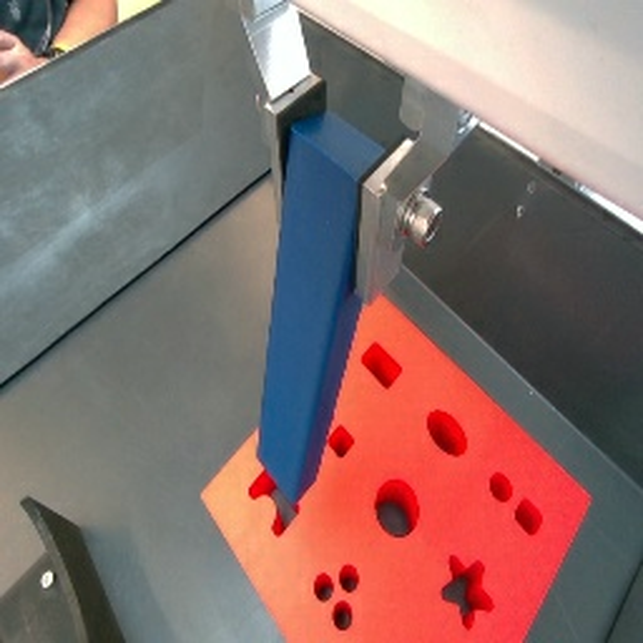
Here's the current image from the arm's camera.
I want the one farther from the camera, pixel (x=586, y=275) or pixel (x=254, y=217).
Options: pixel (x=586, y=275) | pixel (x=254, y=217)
pixel (x=254, y=217)
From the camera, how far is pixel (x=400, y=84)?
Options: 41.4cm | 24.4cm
41.4cm
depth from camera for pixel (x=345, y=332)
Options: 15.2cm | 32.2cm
15.2cm
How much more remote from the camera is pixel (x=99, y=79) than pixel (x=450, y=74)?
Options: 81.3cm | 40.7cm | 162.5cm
40.7cm
